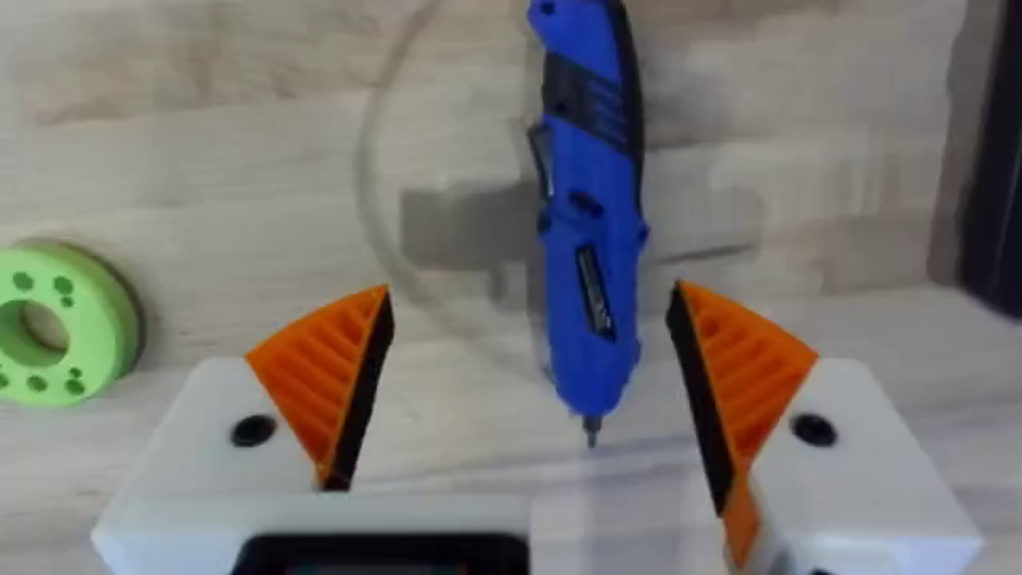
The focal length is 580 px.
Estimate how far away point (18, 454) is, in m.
0.343
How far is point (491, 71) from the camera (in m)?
0.289
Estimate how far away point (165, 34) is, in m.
0.279
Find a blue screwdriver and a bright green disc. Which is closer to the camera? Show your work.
Blue screwdriver: at (586, 138), depth: about 26.4 cm
Bright green disc: at (55, 278), depth: about 29.1 cm
Compare the depths: 26.4 < 29.1
Closer: blue screwdriver
